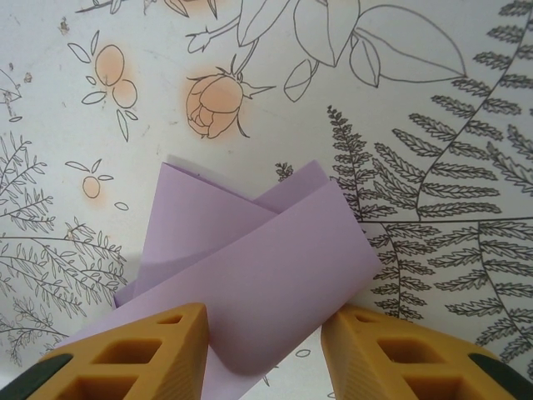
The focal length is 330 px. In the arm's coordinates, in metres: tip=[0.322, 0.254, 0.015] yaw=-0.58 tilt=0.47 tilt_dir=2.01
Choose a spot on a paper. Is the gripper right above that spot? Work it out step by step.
Paper: at (259, 276)
Spot straight below the gripper: (269, 319)
Gap right in the image ≈ 0.001 m
Gap up in the image ≈ 0.017 m
Image right, in the arm's axes = (cos(yaw), sin(yaw)) = (cos(-0.58), sin(-0.58)) = (0.836, -0.548)
Image up, in the arm's axes = (-sin(yaw), cos(yaw)) = (0.548, 0.836)
Move = gap right * image right + gap up * image up = 0.001 * (0.836, -0.548) + 0.017 * (0.548, 0.836) = (0.010, 0.014) m
New position = tip + move = (0.322, 0.254) + (0.010, 0.014) = (0.332, 0.268) m
Length of the move = sqrt(0.010^2 + 0.014^2) = 0.017 m
Lined up (within 0.02 m)? 0.017 < 0.02, so yes
